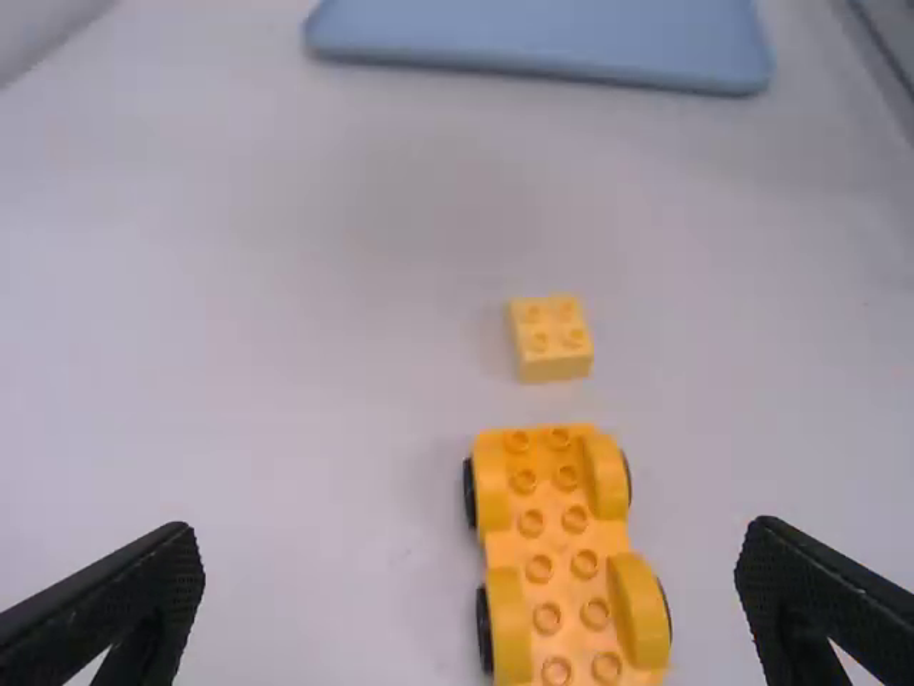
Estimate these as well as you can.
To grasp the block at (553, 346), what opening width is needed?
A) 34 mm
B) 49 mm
A
